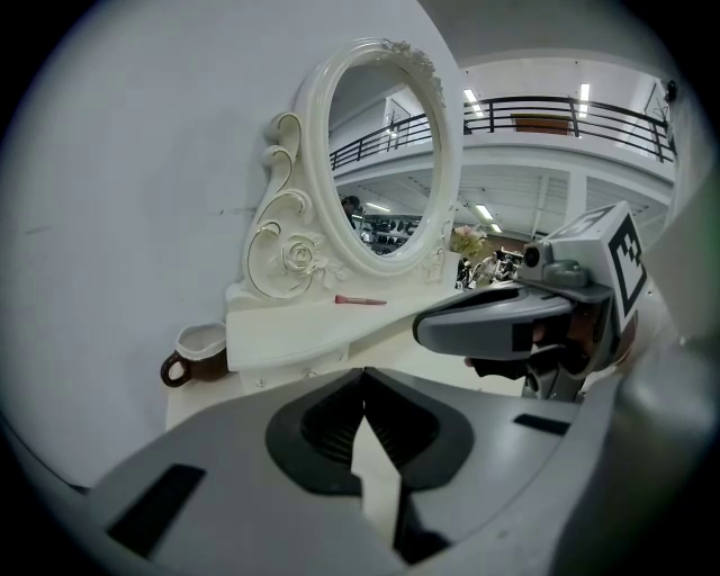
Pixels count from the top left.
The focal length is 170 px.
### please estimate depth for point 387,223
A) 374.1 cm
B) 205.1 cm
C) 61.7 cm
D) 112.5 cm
A

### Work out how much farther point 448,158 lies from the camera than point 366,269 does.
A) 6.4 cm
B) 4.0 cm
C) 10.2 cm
C

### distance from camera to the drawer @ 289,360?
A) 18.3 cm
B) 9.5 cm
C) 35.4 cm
A

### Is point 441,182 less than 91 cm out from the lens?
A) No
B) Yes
B

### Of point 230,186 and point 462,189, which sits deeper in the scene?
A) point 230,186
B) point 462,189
B

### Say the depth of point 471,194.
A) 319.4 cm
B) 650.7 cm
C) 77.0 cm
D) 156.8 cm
A

